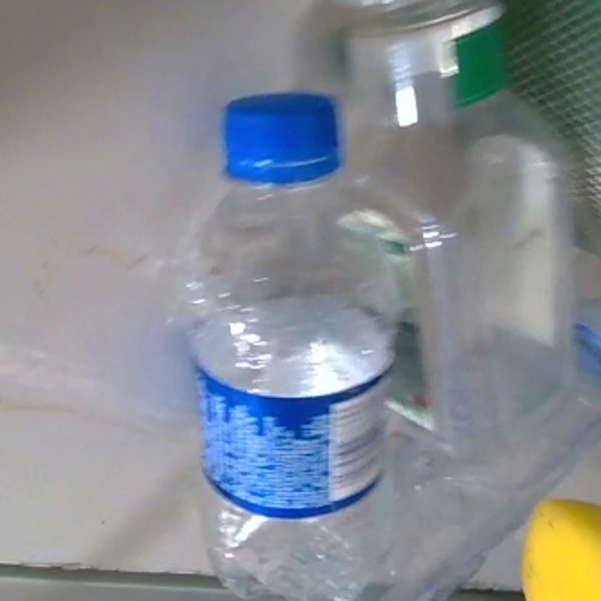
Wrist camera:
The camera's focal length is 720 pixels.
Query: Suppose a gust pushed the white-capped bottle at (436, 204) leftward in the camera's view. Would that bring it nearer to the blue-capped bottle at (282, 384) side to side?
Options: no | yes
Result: yes
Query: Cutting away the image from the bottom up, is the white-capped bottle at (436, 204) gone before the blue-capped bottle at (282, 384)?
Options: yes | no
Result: no
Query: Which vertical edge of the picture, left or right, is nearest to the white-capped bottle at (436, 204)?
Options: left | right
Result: right
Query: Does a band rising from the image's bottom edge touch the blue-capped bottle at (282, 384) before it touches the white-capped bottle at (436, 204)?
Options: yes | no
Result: yes
